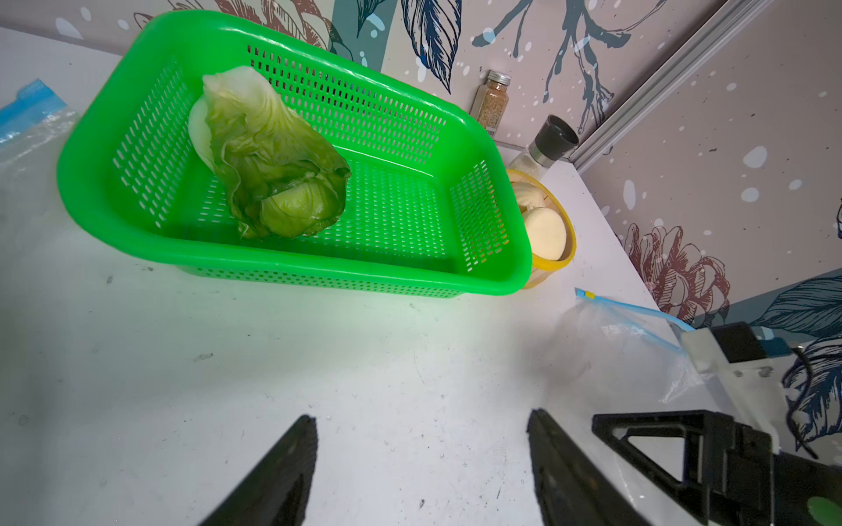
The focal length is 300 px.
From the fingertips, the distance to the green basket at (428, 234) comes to 12.7 in.
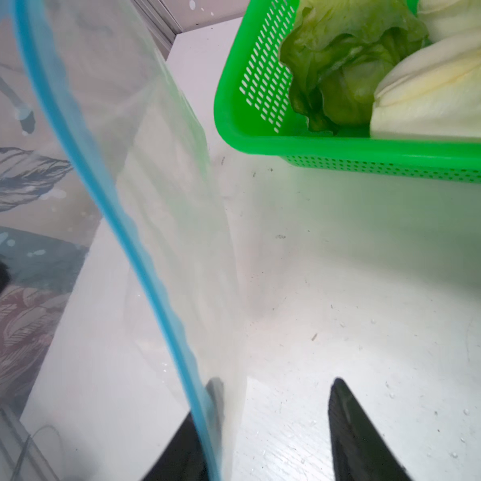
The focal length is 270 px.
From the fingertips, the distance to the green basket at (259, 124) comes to 10.6 in.
